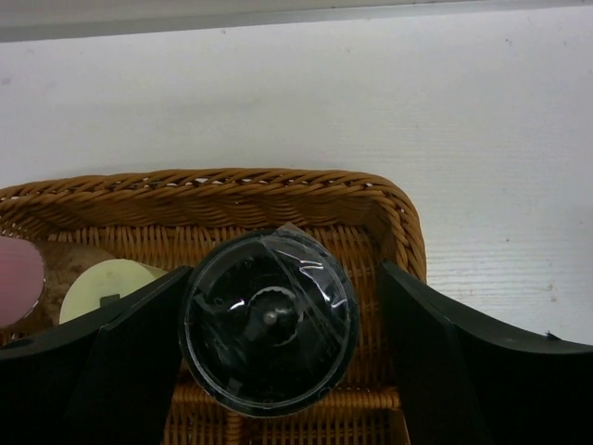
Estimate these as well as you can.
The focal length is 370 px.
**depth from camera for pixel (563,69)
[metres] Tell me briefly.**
The distance between the lens and pixel (563,69) is 0.294 metres.

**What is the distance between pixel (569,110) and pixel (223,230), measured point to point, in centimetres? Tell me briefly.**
From pixel (569,110) to pixel (223,230) it is 28.4 centimetres.

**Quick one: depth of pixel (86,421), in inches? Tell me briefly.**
From where the picture was taken, pixel (86,421) is about 2.9 inches away.

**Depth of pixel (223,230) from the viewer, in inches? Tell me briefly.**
In camera coordinates, pixel (223,230) has a depth of 10.6 inches.

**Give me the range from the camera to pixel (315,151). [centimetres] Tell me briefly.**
The estimated depth of pixel (315,151) from the camera is 29.3 centimetres.

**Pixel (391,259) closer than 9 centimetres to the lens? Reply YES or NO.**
NO.

